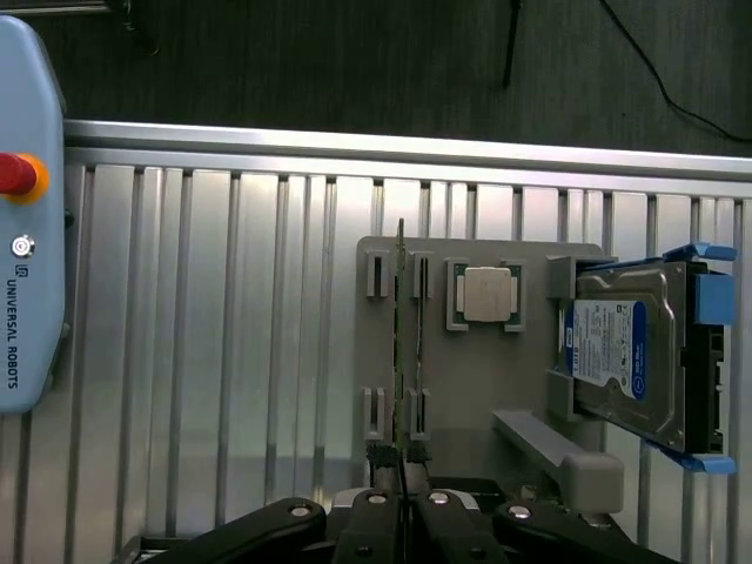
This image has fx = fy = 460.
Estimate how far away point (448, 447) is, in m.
0.378
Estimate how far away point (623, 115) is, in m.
1.291
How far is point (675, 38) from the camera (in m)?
1.317
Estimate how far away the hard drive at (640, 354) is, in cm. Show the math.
Actual size ≈ 10.2 cm
Endpoints: (640, 434), (642, 263)
Apparent size = sqrt((642 - 640)^2 + (434 - 263)^2) = 171 px
Depth = focal length * actual size / apparent size = 460 * 10.2 / 171 = 27.4 cm
